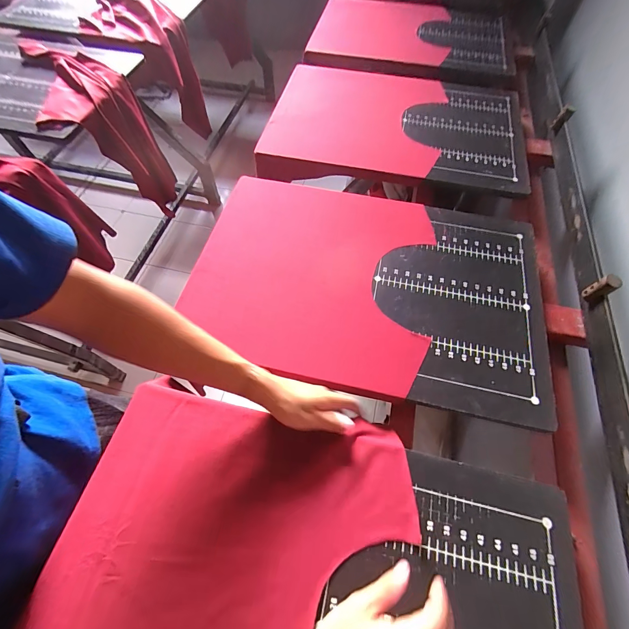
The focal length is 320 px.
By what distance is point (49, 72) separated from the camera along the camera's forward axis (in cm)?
93.5

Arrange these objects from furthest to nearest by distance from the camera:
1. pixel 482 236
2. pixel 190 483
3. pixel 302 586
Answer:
pixel 482 236 > pixel 190 483 > pixel 302 586

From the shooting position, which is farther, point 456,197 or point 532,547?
point 456,197

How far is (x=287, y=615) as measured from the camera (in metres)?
0.351

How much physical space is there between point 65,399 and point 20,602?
9.30 inches

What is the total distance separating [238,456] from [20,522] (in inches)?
9.14

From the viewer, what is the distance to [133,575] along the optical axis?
0.371 m

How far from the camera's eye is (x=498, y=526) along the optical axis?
1.302ft

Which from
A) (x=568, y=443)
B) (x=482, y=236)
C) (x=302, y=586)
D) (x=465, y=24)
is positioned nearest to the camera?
(x=302, y=586)

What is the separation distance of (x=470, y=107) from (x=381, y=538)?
0.968 meters

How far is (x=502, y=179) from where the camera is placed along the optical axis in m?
0.697

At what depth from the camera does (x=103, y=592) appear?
0.362 metres

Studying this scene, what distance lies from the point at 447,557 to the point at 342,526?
12.7 cm

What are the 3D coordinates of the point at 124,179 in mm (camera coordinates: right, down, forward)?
(-1257, -891, 2143)

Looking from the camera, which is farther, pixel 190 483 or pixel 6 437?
pixel 190 483

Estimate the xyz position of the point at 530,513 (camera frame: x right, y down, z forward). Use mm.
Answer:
(270, 249, 404)

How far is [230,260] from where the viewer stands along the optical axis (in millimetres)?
589

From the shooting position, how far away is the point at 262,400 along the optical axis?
0.413 m

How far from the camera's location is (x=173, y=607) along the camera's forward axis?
0.355 m

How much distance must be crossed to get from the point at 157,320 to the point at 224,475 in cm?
21.8

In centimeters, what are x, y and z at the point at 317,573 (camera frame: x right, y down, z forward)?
(0.3, 29.8, 37.3)

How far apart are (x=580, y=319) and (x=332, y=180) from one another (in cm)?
56.3

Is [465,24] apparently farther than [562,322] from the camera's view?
Yes
